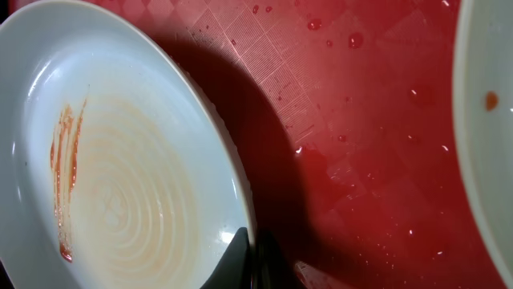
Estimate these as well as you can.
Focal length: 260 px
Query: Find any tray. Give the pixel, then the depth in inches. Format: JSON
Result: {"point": [369, 120], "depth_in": 3.1}
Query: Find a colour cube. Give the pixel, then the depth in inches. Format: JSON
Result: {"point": null, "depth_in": null}
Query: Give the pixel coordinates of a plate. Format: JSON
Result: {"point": [120, 185]}
